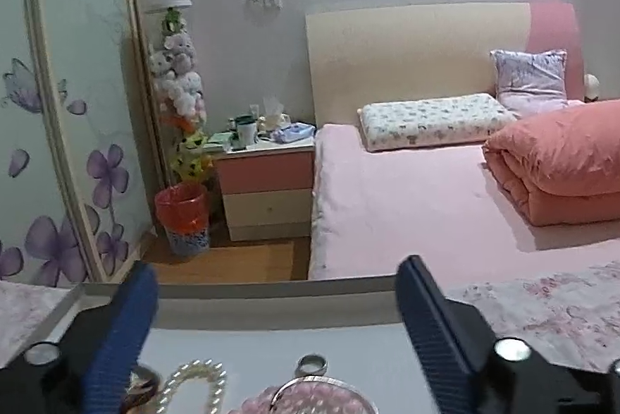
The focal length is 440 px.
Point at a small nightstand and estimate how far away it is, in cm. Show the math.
Position in the image: (264, 180)
Edges: (264, 141), (270, 238)
Apparent size = √((270 - 264)² + (238 - 141)²) = 97 px
Physical size ≈ 46.8 cm
Depth = focal length · physical size / apparent size = 440 · 46.8 / 97 = 212.3 cm
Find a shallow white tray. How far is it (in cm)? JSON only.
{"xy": [249, 327], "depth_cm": 34.5}
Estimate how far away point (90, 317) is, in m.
0.08
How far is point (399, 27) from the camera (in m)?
1.99
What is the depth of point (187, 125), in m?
2.10
